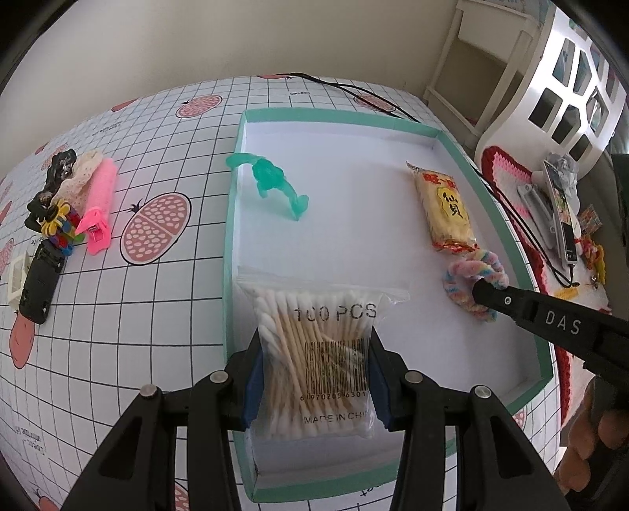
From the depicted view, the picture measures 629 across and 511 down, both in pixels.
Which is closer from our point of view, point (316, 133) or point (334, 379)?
point (334, 379)

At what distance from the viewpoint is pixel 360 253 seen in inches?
6.38

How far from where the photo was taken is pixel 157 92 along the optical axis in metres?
0.27

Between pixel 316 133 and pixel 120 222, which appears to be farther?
pixel 316 133

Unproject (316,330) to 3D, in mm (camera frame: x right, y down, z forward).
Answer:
(1, 26, 102)

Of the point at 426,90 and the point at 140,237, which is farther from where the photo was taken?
the point at 426,90

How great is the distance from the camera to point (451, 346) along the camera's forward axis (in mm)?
140

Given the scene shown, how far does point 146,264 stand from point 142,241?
0.073 ft

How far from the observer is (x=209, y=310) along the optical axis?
135mm

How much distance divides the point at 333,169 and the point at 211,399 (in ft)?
0.63

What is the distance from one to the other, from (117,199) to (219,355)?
0.18 meters

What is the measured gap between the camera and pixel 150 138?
207mm

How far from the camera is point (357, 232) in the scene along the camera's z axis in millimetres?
169

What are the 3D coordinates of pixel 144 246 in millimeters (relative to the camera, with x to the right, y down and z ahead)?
(-126, -17, 147)

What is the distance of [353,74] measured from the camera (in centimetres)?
37.7

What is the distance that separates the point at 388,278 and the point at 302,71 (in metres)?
0.46

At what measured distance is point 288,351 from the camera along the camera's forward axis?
0.323 feet
